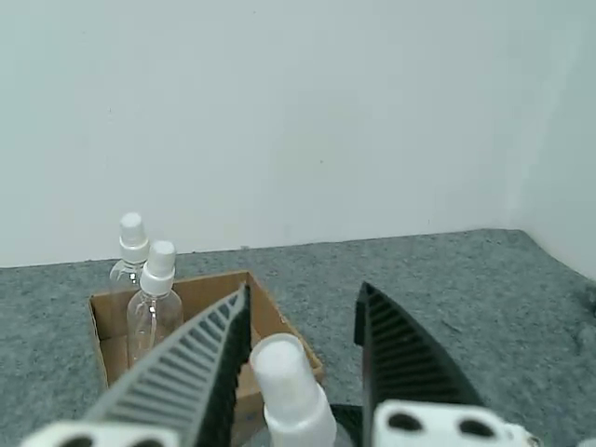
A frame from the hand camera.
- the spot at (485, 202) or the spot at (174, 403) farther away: The spot at (485, 202)
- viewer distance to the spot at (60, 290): 530 mm
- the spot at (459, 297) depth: 653 mm
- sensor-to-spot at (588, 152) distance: 784 mm
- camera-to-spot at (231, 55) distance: 550 mm
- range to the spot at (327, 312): 565 mm
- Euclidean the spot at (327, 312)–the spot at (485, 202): 503 mm
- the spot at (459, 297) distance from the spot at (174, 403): 638 mm
